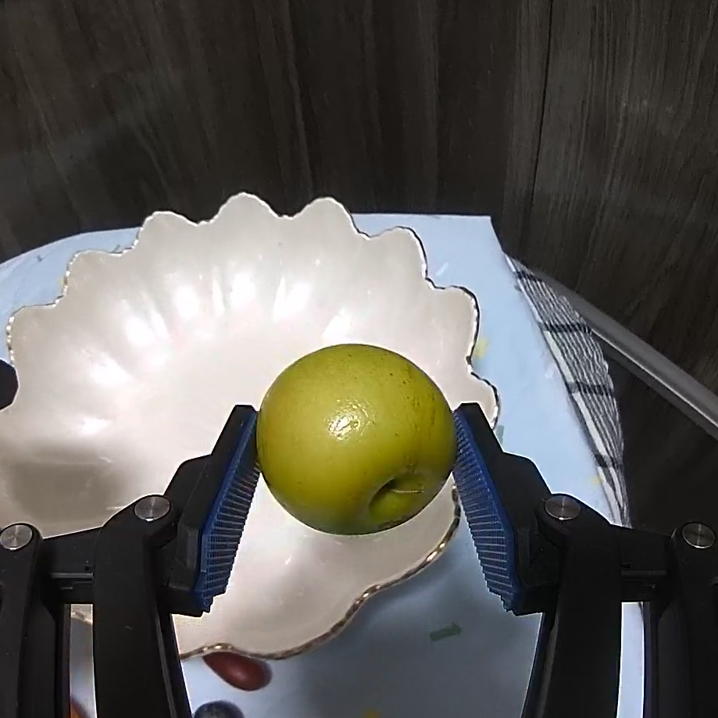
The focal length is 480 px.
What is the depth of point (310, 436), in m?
0.096
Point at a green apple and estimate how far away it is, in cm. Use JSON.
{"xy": [354, 429], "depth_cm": 9.5}
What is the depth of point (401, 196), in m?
0.539
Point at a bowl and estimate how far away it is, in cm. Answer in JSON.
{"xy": [180, 327], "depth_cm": 31.9}
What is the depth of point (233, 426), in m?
0.106
